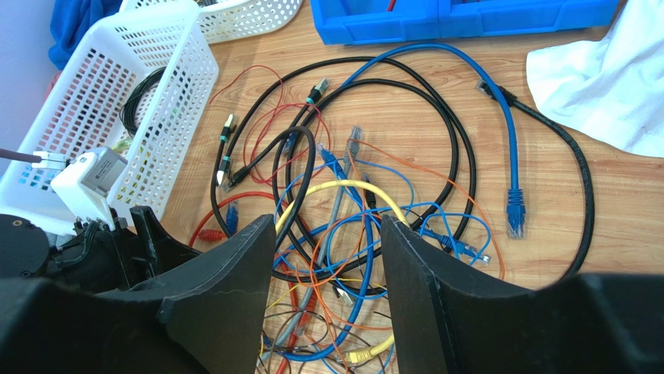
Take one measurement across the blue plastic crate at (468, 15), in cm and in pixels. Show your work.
Actual size ≈ 30.5 cm
Opposite edges: (314, 22), (609, 22)
Size in the image = 609 - 314 = 295 px
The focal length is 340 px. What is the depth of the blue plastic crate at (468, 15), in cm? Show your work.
Distance from the camera = focal length × actual size / size in the image = 340 × 30.5 / 295 = 35.2 cm
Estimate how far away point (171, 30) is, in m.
0.521
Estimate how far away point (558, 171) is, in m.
0.305
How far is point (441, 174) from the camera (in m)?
0.346
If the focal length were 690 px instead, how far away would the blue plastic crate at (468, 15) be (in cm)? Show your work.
Distance from the camera = focal length × actual size / size in the image = 690 × 30.5 / 295 = 71.3 cm
